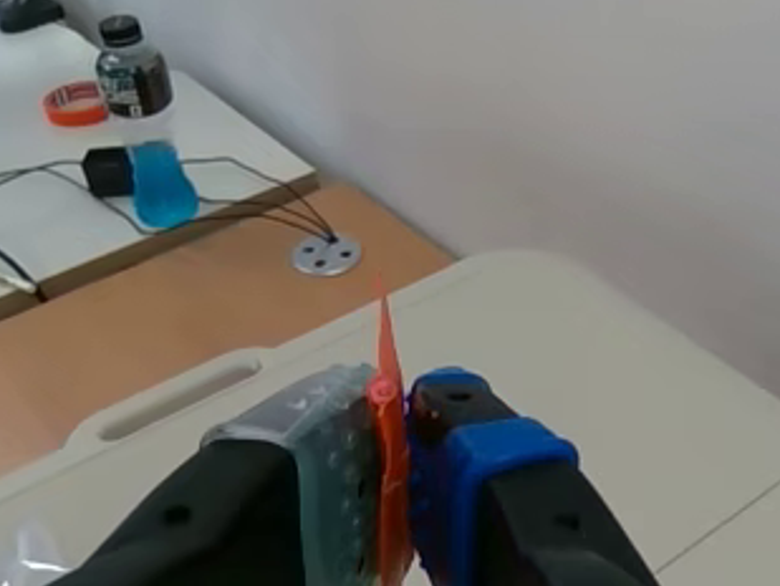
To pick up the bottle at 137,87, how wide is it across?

Around 68 millimetres

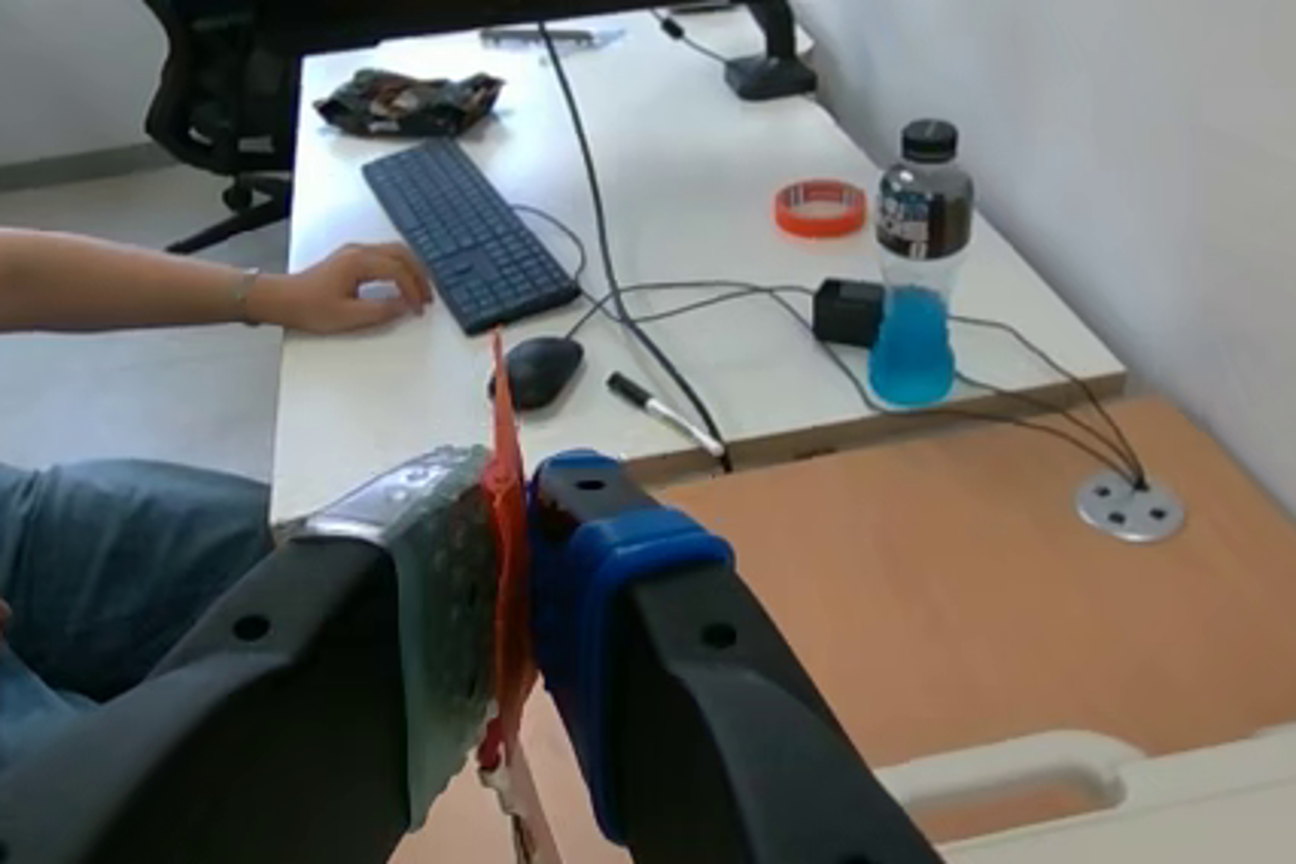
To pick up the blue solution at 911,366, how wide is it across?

Around 59 millimetres

